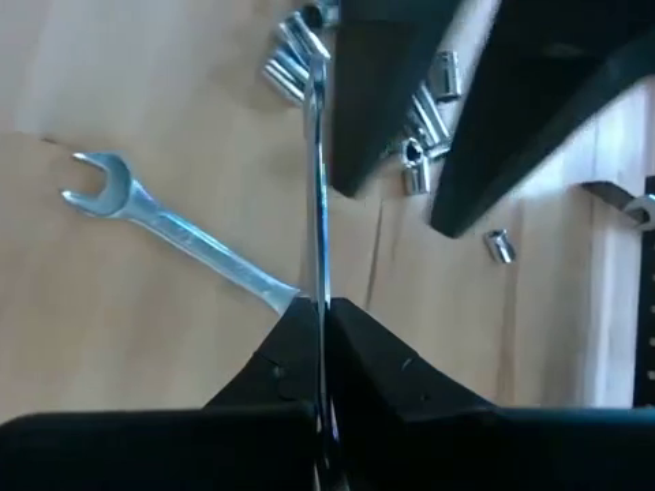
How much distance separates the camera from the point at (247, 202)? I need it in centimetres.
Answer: roughly 20.5 centimetres
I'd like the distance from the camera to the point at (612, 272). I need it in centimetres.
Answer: roughly 39.9 centimetres
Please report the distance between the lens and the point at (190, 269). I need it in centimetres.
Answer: roughly 18.8 centimetres
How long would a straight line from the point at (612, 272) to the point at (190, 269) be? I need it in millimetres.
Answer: roughly 371 millimetres
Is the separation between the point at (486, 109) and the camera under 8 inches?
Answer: yes
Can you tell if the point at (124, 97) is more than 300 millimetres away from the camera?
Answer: no
